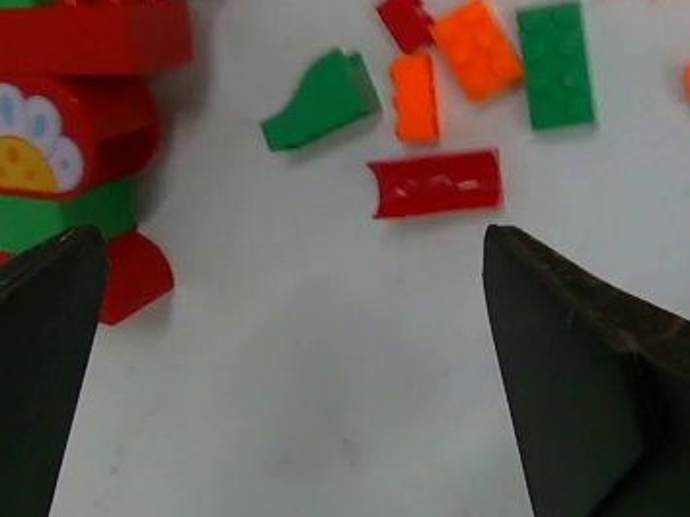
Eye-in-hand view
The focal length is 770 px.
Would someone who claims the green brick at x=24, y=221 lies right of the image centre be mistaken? yes
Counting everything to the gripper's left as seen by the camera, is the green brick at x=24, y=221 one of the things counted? yes
